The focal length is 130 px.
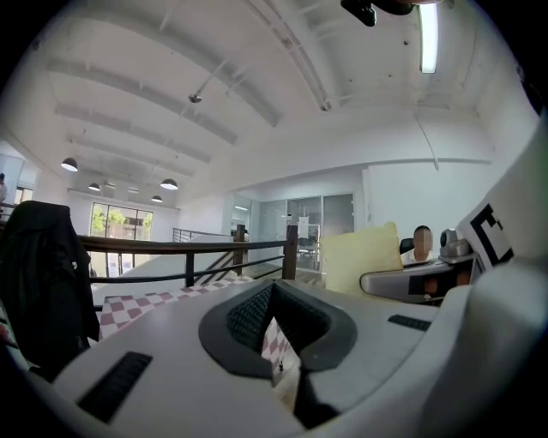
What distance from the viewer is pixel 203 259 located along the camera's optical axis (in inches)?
92.57

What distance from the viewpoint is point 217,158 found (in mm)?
4273

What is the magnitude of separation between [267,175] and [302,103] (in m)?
1.712

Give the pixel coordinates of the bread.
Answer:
(358,256)

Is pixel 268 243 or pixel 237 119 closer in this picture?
pixel 268 243

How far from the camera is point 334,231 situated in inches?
144.51

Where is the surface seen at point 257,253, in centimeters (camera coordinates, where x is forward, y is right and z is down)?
(509.9, -65.7, 138.9)

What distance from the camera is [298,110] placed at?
226.5cm

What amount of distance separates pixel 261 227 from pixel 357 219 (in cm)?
358.0

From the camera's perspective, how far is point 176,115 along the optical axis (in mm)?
2283

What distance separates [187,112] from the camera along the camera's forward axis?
2314mm

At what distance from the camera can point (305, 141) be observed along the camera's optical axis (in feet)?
7.446

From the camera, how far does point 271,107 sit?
2.317 m

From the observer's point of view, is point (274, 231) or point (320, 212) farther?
point (274, 231)

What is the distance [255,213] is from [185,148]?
3.609 meters

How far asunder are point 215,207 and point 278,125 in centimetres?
318.2

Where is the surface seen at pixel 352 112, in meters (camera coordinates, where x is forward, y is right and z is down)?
(1.750, 1.451, -1.950)

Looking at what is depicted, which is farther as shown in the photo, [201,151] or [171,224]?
[171,224]
